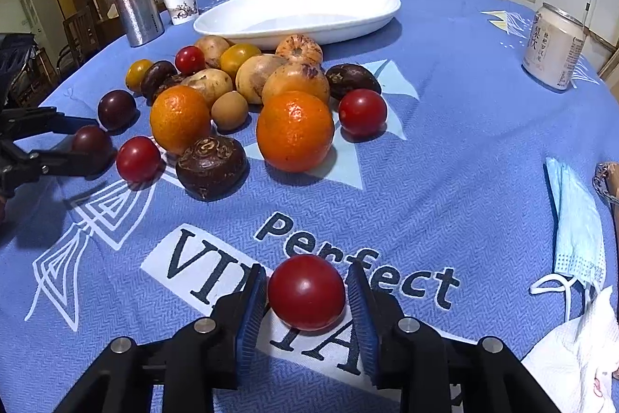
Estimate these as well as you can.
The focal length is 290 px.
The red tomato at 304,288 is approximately 3.1 centimeters in width.
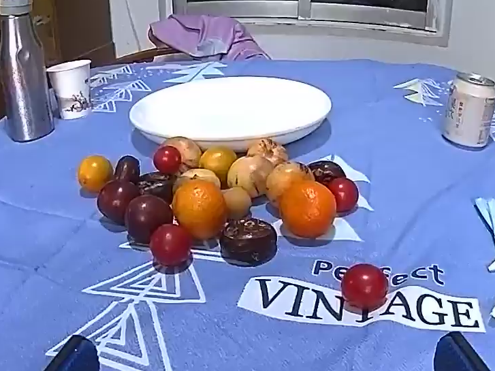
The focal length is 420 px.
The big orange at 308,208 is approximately 4.4 centimeters in width.
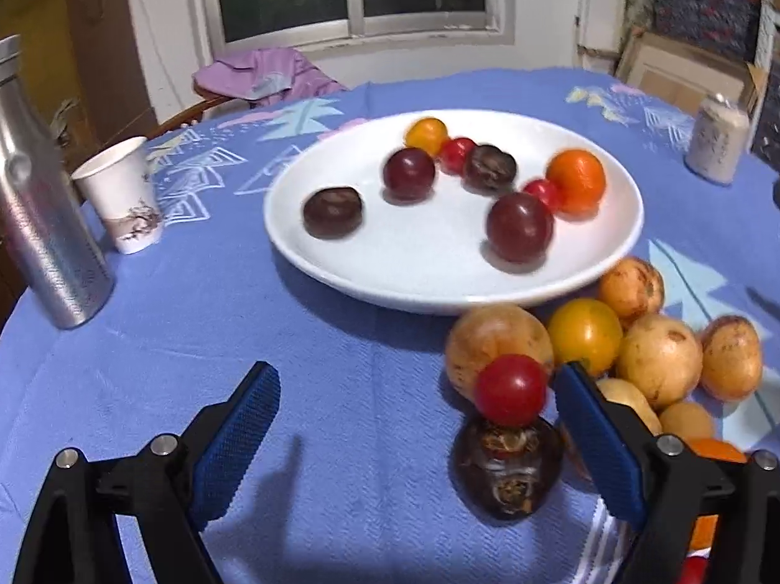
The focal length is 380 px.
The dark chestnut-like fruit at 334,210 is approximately 4.0 centimeters in width.
